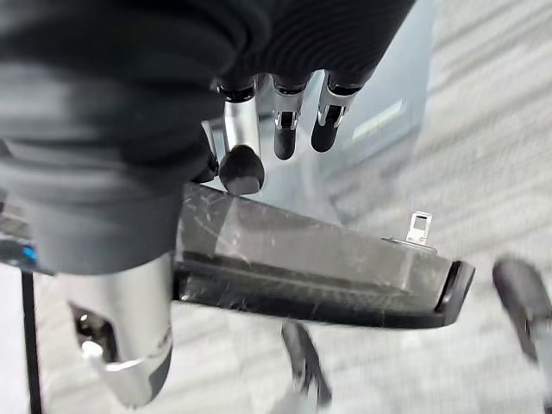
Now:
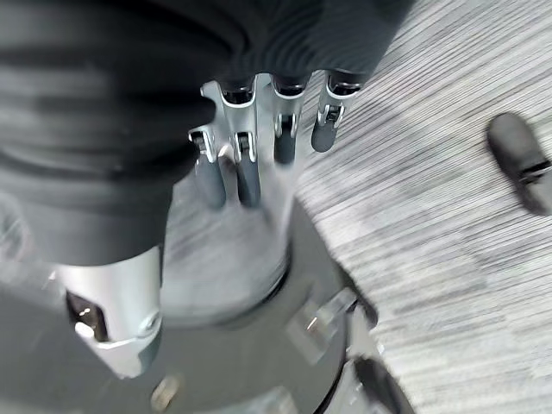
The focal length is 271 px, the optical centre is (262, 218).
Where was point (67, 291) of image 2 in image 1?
on the gripper
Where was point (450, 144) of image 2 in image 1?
hidden
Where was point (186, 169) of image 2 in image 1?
on the gripper
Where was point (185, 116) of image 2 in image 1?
on the gripper
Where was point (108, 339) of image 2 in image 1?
on the gripper
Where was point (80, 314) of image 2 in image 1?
on the gripper
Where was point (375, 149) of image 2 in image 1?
hidden
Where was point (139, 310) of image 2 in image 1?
on the gripper
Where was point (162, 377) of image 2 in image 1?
out of view
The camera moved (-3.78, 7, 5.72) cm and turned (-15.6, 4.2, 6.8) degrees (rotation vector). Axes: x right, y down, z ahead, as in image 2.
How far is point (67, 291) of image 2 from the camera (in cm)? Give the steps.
In image 1: it moves with the camera, so can't triangulate
Depth by eye ≈ 5.4 cm
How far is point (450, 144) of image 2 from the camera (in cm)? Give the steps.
In image 1: hidden, so can't triangulate
Depth by eye ≈ 50.7 cm
